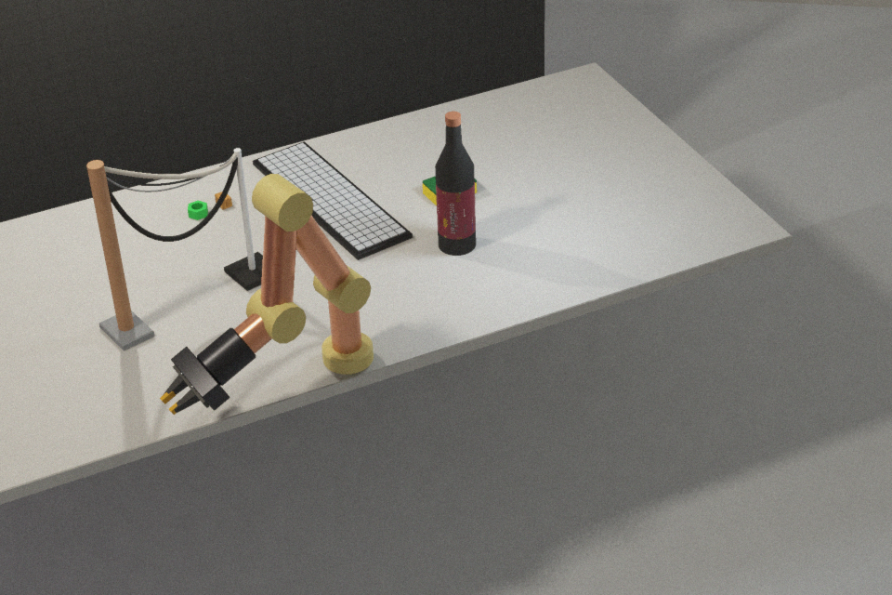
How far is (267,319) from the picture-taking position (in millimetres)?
2742

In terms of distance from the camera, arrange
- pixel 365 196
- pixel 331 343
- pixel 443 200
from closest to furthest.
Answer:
pixel 331 343 < pixel 443 200 < pixel 365 196

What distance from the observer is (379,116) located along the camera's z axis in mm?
3998

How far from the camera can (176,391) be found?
108.63 inches

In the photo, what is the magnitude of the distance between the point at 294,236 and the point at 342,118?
4.208 ft

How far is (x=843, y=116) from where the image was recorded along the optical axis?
189.61 inches

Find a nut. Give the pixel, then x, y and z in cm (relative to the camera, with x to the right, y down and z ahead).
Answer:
(197, 210), at (-51.2, -17.9, 336.2)

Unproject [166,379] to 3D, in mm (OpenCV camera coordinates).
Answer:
(-507, 149, 2967)

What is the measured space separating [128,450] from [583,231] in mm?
1032

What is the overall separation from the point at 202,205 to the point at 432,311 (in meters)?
0.598

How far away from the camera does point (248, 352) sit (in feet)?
9.001

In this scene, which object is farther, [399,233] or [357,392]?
[357,392]

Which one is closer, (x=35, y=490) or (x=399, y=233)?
(x=35, y=490)

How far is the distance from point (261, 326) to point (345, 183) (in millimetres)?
748

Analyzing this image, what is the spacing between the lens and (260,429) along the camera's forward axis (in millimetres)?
3801

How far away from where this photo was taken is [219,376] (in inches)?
107.69

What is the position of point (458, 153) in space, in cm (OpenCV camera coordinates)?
(2.4, -27.4, 312.1)

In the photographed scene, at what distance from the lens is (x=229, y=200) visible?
133.55 inches
